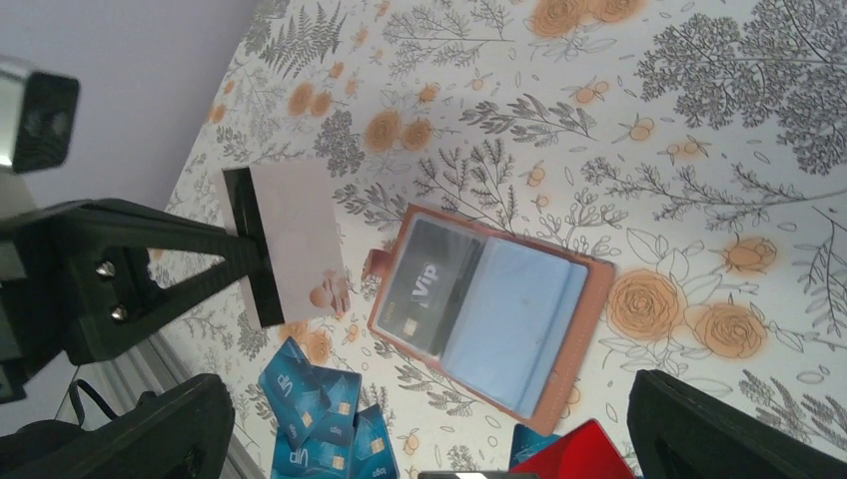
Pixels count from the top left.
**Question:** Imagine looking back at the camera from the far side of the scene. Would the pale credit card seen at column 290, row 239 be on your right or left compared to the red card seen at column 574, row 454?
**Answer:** right

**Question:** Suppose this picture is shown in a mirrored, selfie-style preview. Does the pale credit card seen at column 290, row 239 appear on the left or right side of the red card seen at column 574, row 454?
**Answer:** right

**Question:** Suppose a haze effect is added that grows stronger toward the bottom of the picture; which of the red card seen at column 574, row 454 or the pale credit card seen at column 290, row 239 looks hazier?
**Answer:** the red card

